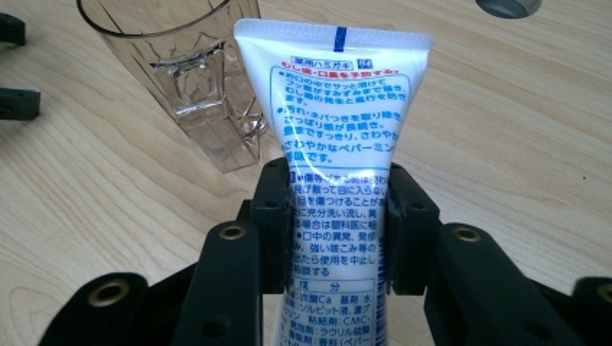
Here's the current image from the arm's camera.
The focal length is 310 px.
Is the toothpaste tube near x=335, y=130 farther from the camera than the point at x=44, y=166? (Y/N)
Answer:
N
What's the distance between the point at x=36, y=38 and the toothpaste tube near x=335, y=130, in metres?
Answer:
Around 0.325 metres, point to point.
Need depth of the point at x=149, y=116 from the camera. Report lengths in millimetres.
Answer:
Estimated at 230 millimetres.
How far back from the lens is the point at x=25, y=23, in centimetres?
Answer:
28.5 centimetres.
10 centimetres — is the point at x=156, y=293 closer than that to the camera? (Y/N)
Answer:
Y
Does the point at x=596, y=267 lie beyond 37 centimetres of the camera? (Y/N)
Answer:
N
